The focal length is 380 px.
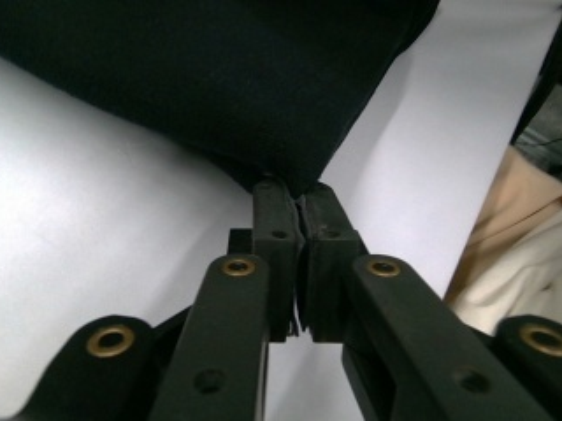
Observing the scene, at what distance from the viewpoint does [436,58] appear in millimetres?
189

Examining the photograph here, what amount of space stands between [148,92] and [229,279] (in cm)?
9.7

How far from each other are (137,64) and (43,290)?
0.282 feet

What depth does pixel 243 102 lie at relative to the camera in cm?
13.3

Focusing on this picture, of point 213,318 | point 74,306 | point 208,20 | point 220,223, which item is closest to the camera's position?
point 213,318

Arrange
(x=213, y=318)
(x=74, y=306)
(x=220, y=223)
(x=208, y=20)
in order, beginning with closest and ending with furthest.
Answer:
(x=213, y=318) < (x=74, y=306) < (x=220, y=223) < (x=208, y=20)

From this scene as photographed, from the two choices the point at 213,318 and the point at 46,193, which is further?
the point at 46,193

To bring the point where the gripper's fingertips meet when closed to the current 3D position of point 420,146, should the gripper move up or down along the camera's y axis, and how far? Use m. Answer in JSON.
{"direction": "up", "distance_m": 0.029}

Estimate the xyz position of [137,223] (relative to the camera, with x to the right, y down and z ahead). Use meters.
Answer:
(-0.047, 0.004, 0.124)

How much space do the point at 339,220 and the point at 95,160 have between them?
9.1 cm

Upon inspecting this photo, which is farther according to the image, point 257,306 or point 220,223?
point 220,223

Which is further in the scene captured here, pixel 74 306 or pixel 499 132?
pixel 499 132

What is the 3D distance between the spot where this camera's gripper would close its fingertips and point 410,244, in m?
0.052

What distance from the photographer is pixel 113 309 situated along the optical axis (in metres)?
0.111

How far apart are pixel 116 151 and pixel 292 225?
0.262 ft

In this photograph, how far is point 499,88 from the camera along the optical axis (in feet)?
0.621

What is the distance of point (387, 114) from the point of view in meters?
0.167

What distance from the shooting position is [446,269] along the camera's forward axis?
0.457ft

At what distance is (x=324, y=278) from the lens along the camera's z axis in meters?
0.082

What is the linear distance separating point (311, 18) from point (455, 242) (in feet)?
0.383

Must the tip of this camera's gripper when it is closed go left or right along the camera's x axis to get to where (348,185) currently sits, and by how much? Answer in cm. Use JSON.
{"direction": "right", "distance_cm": 2.0}

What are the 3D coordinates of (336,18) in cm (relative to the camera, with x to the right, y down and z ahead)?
(2.6, -9.0, 17.8)

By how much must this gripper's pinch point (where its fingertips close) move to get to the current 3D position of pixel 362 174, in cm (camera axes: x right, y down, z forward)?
(2.7, -1.6, 3.9)

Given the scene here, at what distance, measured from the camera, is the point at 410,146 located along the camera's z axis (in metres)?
0.162

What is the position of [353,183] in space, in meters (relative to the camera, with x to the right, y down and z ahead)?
(0.028, -0.010, 0.148)

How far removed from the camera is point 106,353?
5.5 centimetres

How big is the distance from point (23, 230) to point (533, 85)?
0.236 metres
